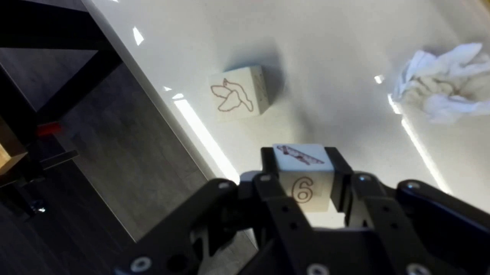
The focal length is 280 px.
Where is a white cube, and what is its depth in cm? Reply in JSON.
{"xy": [237, 93], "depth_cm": 17.0}
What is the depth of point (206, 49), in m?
0.197
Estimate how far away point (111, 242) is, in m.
1.446
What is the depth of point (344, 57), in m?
0.176
